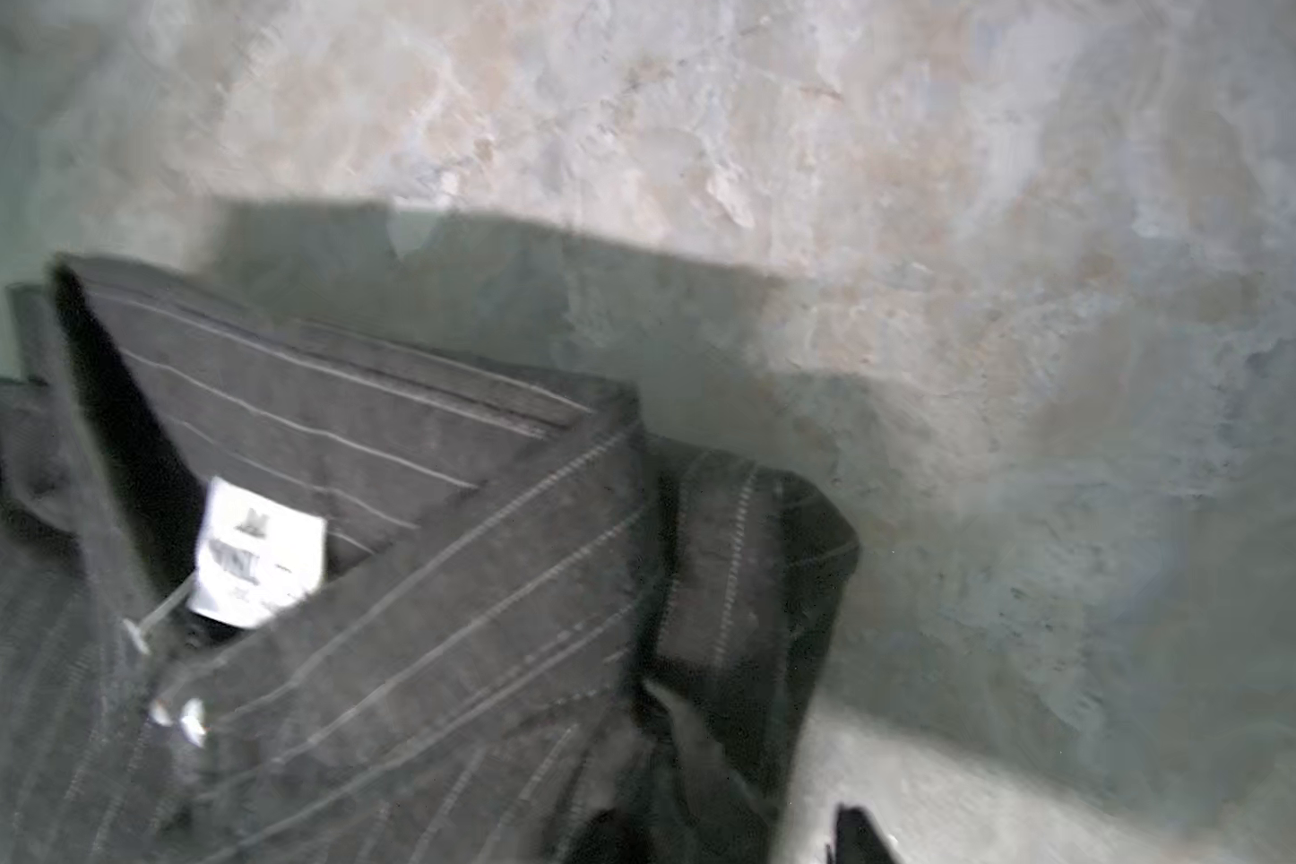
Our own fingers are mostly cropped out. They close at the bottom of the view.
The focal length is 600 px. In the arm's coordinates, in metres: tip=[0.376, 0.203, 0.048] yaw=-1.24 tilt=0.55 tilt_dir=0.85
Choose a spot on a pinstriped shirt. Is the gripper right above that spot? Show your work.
Pinstriped shirt: at (267, 853)
Where the gripper would land: (768, 738)
Error right in the picture ≈ -0.112 m
Error up in the picture ≈ -0.026 m
Picture right, in the arm's axes = (cos(yaw), sin(yaw)) = (cos(-1.24), sin(-1.24)) = (0.325, -0.946)
Picture up, in the arm's axes = (-sin(yaw), cos(yaw)) = (0.946, 0.325)
Move = error right × picture right + error up × picture up = -0.112 × (0.325, -0.946) + (-0.026) × (0.946, 0.325) = (-0.061, 0.098) m
New position = tip + move = (0.376, 0.203) + (-0.061, 0.098) = (0.315, 0.301) m
Distance to move = √((-0.061)² + 0.098²) = 0.115 m
Lined up (within 0.02 m)? 0.115 ≥ 0.02, so no
